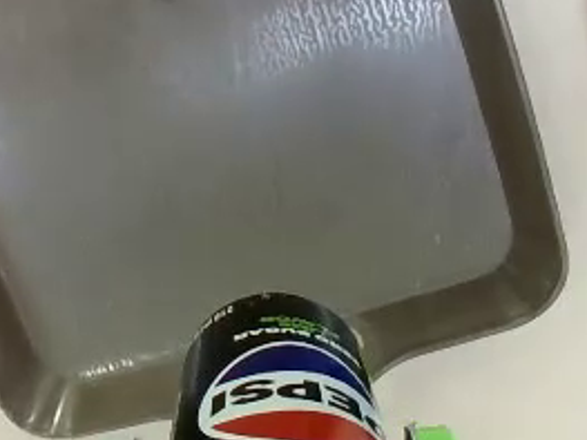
whats closer to the camera the large brown tray at (172, 27) or the dark Pepsi can at (271, 432)
Answer in a sentence. The dark Pepsi can is closer.
please estimate depth for the surface at (472, 228)
Measure in cm. Tell me briefly. About 37.1 centimetres.
Does the surface at (159, 345) lie beyond 80 centimetres of the camera? no
Estimate the real-world distance between the dark Pepsi can at (271, 432) and the large brown tray at (172, 27). Measure in cm. Tell me briefly. roughly 25.4 centimetres
Give me the range from the camera to the surface at (326, 52). Measure in cm. Answer in a sentence. Its depth is about 35.4 centimetres.
Need depth of the surface at (311, 177) from the camera. Measure in cm. Tell me briefly. 37.1 centimetres or so.
As seen in the photo, which lies farther from the camera: the surface at (349, 356) or the surface at (438, 418)? Answer in a sentence. It's the surface at (438, 418).
Compute the norm of the vector from the surface at (320, 336) to the surface at (349, 356). Measure in cm. Tell me briefly. About 0.8 centimetres.
